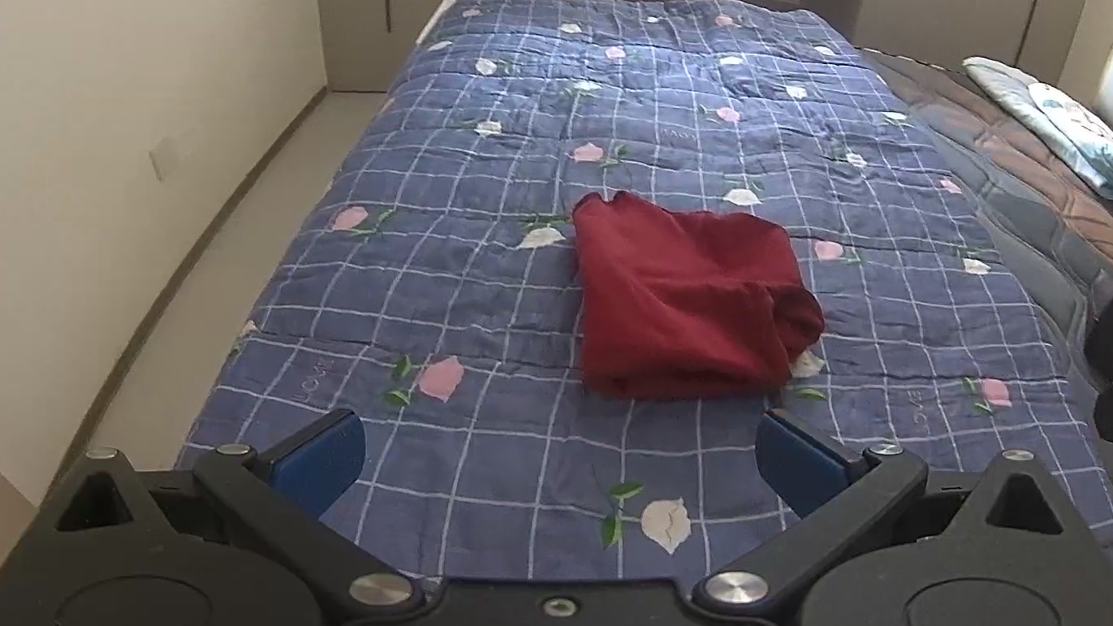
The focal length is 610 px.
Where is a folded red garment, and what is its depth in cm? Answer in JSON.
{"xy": [687, 305], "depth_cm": 57.8}
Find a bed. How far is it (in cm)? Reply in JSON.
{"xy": [471, 294], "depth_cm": 63.3}
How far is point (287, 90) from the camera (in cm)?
181.7
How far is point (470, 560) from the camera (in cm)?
41.5
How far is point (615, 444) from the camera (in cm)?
50.7
